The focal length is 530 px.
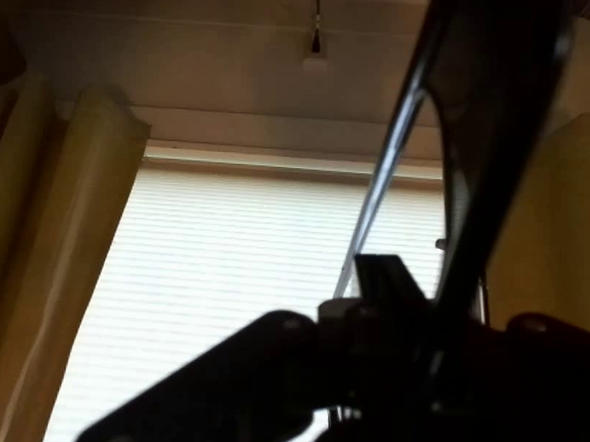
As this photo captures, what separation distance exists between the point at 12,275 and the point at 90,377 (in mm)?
266

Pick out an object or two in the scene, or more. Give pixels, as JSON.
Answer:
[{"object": "hanger", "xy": [497, 96]}]

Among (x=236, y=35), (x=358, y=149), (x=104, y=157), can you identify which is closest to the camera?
(x=104, y=157)

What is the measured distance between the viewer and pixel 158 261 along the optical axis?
1231 millimetres

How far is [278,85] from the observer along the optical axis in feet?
5.19

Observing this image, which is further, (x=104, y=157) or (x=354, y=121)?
(x=354, y=121)

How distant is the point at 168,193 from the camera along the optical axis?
1329 mm

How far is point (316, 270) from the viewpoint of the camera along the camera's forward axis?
1248 mm

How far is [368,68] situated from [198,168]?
634mm

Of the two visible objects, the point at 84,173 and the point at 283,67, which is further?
the point at 283,67

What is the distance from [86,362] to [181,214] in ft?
1.33

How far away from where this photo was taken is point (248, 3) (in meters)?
1.76

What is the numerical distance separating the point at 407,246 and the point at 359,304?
1.19 metres

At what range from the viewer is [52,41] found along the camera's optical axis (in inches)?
63.44

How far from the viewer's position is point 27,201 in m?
1.16

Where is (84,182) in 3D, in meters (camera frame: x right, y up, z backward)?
(-0.463, 0.084, -1.159)

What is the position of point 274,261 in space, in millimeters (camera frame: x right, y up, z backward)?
(-49, -96, -1255)

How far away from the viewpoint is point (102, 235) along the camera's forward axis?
1200mm
